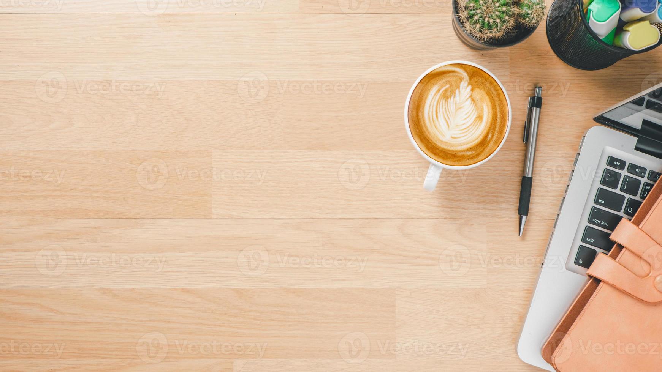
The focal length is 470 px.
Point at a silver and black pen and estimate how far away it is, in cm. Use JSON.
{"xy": [529, 155], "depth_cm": 45.8}
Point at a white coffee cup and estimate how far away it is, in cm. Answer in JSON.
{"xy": [435, 164], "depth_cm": 40.7}
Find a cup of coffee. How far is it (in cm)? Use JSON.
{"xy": [456, 116], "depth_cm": 41.9}
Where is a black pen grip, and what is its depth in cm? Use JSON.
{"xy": [525, 196], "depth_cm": 45.6}
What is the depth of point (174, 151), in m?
0.472
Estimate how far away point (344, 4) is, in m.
0.472
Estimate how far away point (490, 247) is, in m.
0.472
